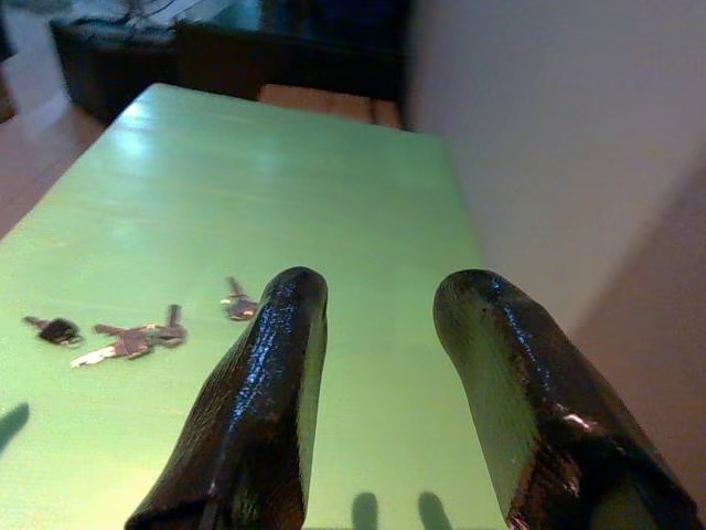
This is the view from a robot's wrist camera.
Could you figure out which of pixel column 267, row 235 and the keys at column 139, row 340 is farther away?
Pixel column 267, row 235.
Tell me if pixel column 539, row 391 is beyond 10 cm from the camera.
No.
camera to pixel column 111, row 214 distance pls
43.2 cm.
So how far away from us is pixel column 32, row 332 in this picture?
31.7 cm.
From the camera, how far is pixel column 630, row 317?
26.0 cm.
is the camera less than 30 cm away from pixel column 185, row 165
No.
